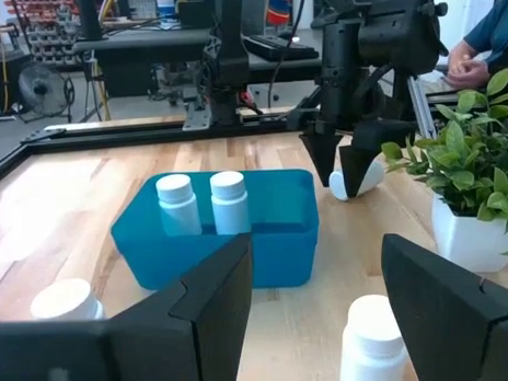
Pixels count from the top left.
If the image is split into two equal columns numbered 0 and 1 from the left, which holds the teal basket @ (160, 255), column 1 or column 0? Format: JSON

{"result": "column 0"}

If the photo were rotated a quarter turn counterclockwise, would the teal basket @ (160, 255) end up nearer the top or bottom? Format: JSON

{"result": "bottom"}

